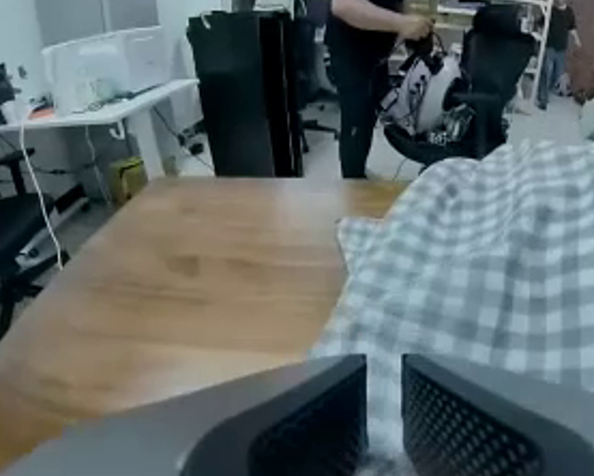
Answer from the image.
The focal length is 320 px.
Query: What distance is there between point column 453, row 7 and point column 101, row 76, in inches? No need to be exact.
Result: Close to 134 inches.
